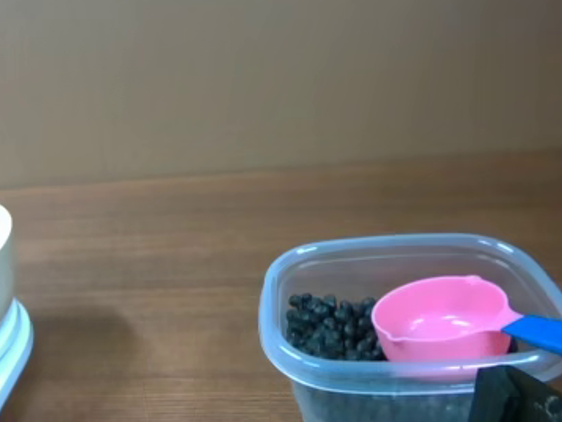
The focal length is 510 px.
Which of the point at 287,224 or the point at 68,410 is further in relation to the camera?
the point at 287,224

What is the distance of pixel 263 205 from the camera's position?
1.796 feet

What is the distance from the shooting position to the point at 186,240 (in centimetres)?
49.4

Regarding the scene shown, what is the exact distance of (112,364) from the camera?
1.157 ft

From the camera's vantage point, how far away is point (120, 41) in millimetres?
557

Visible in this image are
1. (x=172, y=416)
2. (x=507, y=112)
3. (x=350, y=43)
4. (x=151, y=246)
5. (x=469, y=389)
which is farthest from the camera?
(x=507, y=112)

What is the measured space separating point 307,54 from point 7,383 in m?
0.434

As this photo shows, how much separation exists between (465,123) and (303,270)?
14.63 inches

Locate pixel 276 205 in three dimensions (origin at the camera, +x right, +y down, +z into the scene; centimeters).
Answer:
(-0.6, -0.6, 54.6)

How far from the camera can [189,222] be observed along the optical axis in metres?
0.522

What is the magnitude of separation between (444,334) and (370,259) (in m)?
0.071

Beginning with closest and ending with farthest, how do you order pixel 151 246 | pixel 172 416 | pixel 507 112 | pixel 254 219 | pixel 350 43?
pixel 172 416, pixel 151 246, pixel 254 219, pixel 350 43, pixel 507 112

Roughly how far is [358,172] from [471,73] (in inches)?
6.53

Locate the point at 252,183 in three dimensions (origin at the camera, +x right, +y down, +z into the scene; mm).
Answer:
(-34, -33, 597)

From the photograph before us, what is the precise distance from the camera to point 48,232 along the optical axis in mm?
524

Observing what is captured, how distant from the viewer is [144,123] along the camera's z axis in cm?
60.2

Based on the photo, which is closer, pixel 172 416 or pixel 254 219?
pixel 172 416

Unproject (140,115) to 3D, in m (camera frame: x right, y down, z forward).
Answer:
(-0.169, -0.114, 0.598)

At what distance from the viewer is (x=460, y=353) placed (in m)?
0.262

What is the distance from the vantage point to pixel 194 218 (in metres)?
0.532

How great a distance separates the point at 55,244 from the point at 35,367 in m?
0.175

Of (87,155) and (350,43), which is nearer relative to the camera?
(350,43)

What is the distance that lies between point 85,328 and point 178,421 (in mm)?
124
